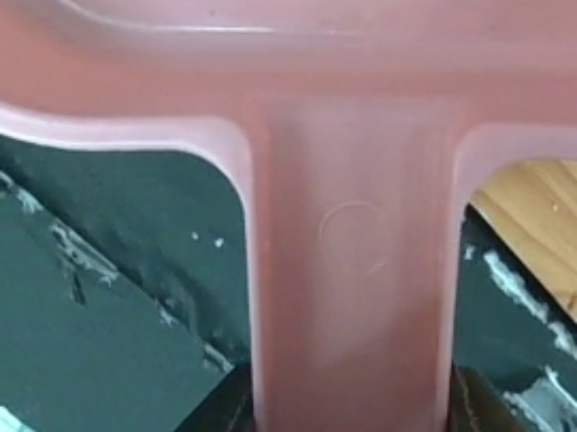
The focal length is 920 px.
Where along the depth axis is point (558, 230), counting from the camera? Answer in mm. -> Somewhere near 177 mm.
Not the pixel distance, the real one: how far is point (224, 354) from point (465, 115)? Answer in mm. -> About 106 mm, straight-line.
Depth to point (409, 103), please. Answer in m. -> It's roughly 0.112 m from the lens.
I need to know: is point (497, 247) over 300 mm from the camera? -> Nope.
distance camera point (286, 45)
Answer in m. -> 0.127 m.
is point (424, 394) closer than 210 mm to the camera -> Yep.
